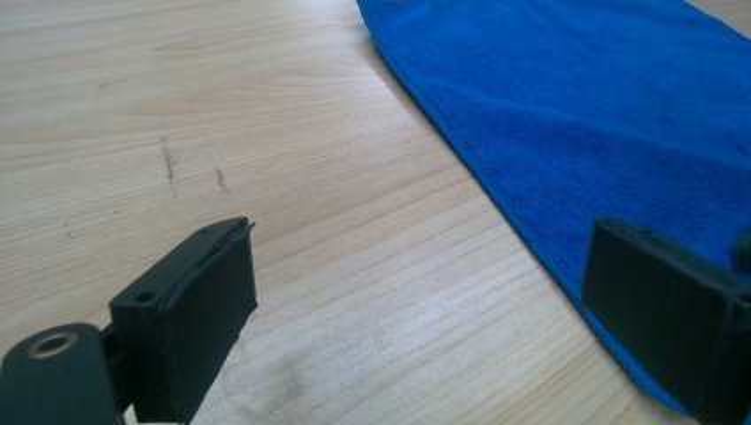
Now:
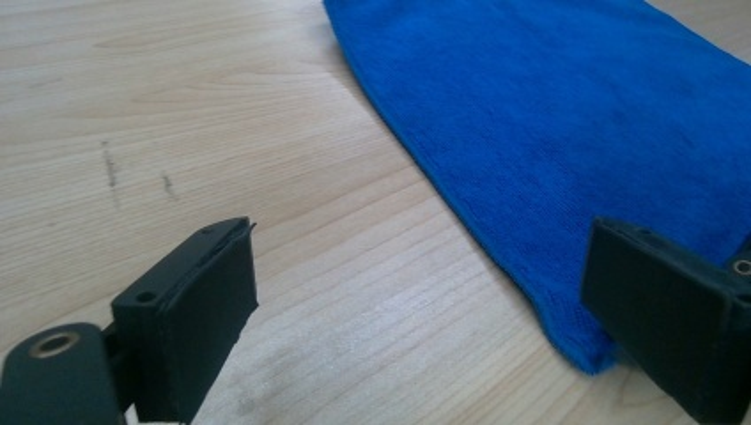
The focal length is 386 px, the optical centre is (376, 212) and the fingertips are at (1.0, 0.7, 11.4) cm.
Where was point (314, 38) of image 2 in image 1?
[357, 42]
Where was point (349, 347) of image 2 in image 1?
[393, 340]
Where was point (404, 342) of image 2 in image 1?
[448, 338]
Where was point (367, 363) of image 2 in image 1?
[411, 357]
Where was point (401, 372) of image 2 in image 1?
[445, 367]
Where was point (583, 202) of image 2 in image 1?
[624, 201]
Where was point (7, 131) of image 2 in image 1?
[79, 127]
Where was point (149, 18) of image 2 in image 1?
[203, 24]
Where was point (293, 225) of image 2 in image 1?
[338, 221]
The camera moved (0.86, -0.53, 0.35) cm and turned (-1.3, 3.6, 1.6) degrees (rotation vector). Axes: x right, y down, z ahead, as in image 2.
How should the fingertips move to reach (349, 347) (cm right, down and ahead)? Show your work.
Same point in image 1: (393, 340)
Lens distortion: small
Corrected for the turn = (393, 340) rotated by (1.3, -3.6, -1.6) degrees = (372, 330)
Disparity in x = 372 - 349 = 23 px
Pixels from centre = 372 - 376 = -4 px
Depth = (focal length · move right - pixels from centre · move ahead) / disparity = (386 · 0.86 - (-4) · 0.35) / 23 = (331.96 - (-1.4)) / 23 = 333.36 / 23 = 14.5 cm
Right of the camera = (x - centre x) · depth / focal length = (349 - 376) · 14.5 / 386 = -1.0 cm
Down from the camera = (y - centre y) · depth / focal length = (347 - 212) · 14.5 / 386 = 5.1 cm
Offset = (right, down, depth) - fingertips = (-1.0, 5.1, 14.5) - (1.0, 0.7, 11.4) = (-2.0, 4.4, 3.1) cm
Is that point where the fingertips would close? no
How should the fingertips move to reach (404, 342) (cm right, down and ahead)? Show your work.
Same point in image 1: (448, 338)
Lens distortion: small
Corrected for the turn = (448, 338) rotated by (1.3, -3.6, -1.6) degrees = (426, 326)
Disparity in x = 426 - 404 = 22 px
Pixels from centre = 426 - 376 = 50 px
Depth = (focal length · move right - pixels from centre · move ahead) / disparity = (386 · 0.86 - 50 · 0.35) / 22 = (331.96 - 17.5) / 22 = 314.46 / 22 = 14.3 cm
Right of the camera = (x - centre x) · depth / focal length = (404 - 376) · 14.3 / 386 = 1.0 cm
Down from the camera = (y - centre y) · depth / focal length = (342 - 212) · 14.3 / 386 = 4.8 cm
Offset = (right, down, depth) - fingertips = (1.0, 4.8, 14.3) - (1.0, 0.7, 11.4) = (0.0, 4.1, 2.9) cm
Is that point where the fingertips would close? no
